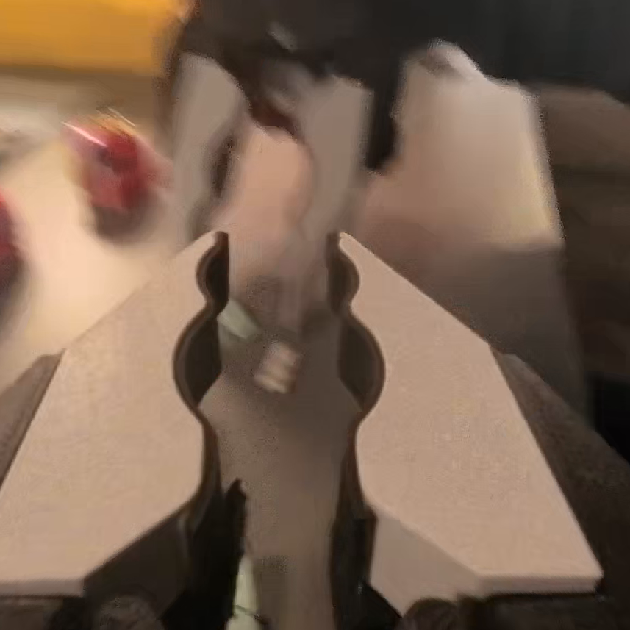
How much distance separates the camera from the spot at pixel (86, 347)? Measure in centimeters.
9.4
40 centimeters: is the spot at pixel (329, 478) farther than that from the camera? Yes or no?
No.
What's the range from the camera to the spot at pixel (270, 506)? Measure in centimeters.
19.5
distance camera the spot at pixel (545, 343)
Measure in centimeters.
25.7
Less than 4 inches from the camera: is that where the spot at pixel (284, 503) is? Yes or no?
No.
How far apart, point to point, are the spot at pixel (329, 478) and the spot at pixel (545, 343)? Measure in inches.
4.5
